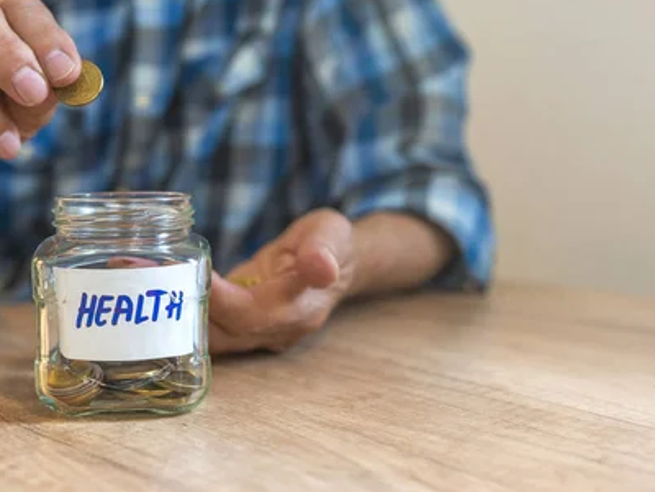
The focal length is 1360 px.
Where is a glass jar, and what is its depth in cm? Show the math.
Location: (121, 305)
Endpoints: (118, 410), (125, 192)
Size in the image = sqrt((125 - 118)^2 + (410 - 192)^2) = 218 px
True size ≈ 10.8 cm
Distance = focal length * true size / size in the image = 1360 * 10.8 / 218 = 67.4 cm
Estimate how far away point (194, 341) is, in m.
0.683
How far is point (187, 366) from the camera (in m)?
0.683
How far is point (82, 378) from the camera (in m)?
0.678
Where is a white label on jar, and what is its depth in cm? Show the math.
Location: (128, 312)
Endpoints: (61, 314), (198, 309)
Size in the image = sqrt((198 - 61)^2 + (314 - 309)^2) = 137 px
True size ≈ 6.7 cm
Distance = focal length * true size / size in the image = 1360 * 6.7 / 137 = 66.5 cm
